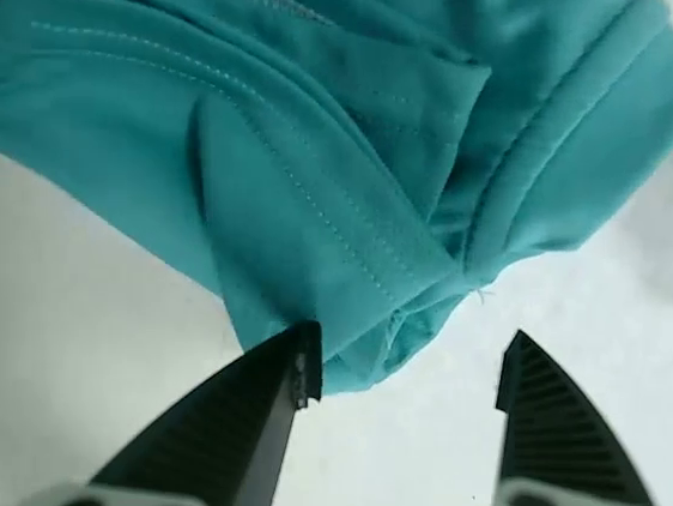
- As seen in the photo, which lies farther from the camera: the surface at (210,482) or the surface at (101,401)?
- the surface at (101,401)
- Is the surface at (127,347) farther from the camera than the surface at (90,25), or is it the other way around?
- the surface at (127,347)
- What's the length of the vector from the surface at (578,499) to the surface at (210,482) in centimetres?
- 5.4 cm
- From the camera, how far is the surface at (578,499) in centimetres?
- 7.5 cm
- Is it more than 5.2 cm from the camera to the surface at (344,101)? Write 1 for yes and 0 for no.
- 1
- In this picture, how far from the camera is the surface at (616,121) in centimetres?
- 10.4 cm
